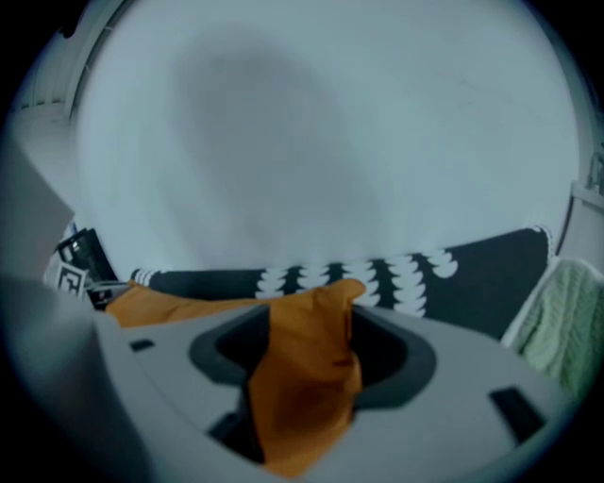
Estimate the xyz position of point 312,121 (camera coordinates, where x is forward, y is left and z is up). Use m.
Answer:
(0.151, -0.009, 0.150)

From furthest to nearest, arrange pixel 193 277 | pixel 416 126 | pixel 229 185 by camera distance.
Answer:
pixel 193 277 > pixel 229 185 > pixel 416 126

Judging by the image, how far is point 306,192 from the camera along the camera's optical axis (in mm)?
189

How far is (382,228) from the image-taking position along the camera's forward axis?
0.191 m

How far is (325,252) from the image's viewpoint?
0.218 meters

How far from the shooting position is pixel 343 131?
0.497 ft

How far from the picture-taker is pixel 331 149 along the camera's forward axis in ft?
0.534

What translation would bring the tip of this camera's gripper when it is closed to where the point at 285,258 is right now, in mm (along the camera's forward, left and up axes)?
(126, 27, 20)

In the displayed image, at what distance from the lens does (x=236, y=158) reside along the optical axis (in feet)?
0.602

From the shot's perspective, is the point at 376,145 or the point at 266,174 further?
the point at 266,174

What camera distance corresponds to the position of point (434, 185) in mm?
154

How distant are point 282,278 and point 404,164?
0.237m

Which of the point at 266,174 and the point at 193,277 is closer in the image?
the point at 266,174

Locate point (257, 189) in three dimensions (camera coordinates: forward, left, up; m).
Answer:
(0.197, 0.072, 0.073)

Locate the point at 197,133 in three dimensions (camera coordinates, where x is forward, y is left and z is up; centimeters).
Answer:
(17.3, 18.4, 17.8)

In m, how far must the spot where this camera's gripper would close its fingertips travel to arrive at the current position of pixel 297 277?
0.100

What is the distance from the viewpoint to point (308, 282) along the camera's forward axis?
196 mm

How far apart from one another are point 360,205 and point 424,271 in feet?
0.423

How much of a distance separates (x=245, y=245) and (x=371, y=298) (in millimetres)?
213

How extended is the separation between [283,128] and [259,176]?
0.075 m

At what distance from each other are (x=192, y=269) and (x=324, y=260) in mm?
315

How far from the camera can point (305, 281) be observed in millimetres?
199

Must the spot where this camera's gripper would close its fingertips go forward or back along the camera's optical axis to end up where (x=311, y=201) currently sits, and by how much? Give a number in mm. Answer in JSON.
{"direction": "forward", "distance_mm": 86}

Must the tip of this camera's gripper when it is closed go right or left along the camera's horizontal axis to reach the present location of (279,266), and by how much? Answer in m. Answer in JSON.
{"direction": "left", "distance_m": 0.038}

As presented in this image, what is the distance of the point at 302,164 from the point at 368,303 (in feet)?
0.653

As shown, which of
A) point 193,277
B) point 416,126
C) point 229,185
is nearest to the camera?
point 416,126

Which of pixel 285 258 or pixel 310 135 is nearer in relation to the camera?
pixel 310 135
